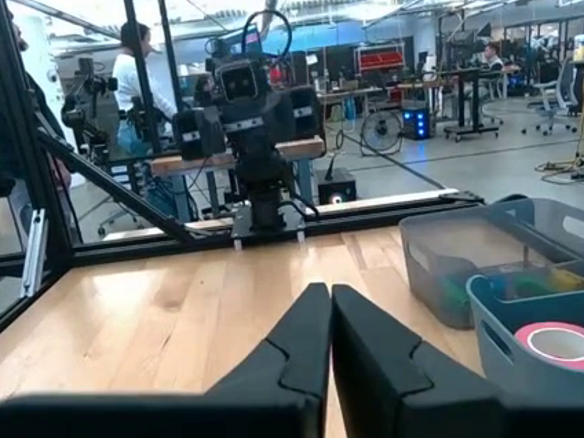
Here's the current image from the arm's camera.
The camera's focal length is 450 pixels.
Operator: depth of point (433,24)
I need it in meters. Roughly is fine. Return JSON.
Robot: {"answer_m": 4.95}
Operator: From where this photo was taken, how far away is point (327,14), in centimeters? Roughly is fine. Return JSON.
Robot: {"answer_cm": 460}
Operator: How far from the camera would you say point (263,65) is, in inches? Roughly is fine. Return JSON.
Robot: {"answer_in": 24}
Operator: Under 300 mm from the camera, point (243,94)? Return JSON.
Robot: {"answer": false}
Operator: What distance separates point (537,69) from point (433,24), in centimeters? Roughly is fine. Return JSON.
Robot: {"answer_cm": 127}
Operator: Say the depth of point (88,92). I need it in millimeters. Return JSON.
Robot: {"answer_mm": 2557}
